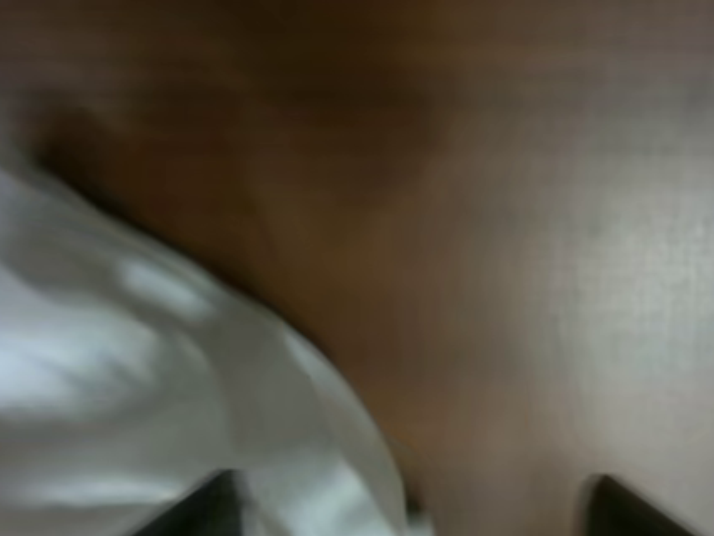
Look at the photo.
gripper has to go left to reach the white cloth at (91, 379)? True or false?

true

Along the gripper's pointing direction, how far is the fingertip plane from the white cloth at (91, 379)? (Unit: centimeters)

4.3 cm

